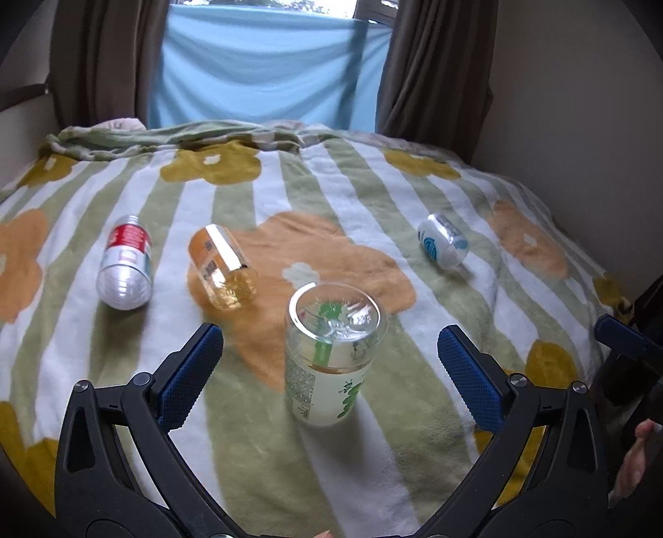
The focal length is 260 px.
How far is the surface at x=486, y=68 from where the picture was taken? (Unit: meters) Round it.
0.83 m.
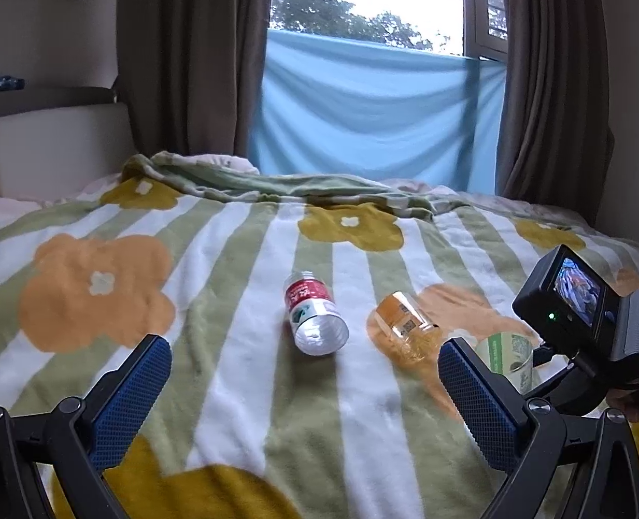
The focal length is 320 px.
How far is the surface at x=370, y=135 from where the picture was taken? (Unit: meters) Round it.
1.21 m.
